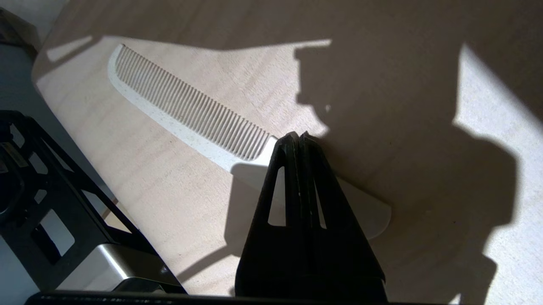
If I'm looking through this camera, how far away is the spot at pixel (413, 77)? Tell me briefly. Somewhere near 102 mm.
What depth would a depth sensor at the camera report for the comb at (182, 106)? Tell me briefly. Maybe 140 mm.
Not the pixel distance, the real one: how far is the comb at (182, 106) from the spot at pixel (407, 48)? Tell me briefly. Approximately 105 mm.
What depth does the camera see the spot at pixel (28, 40) at? Tell me briefly. It's roughly 1148 mm from the lens.
How far is the spot at pixel (42, 198) from where the picture was taken? Tell me briefly. 337 mm.
Along the viewing direction, how far away is the spot at pixel (475, 108)? Tell me briefly. 97 mm, roughly.
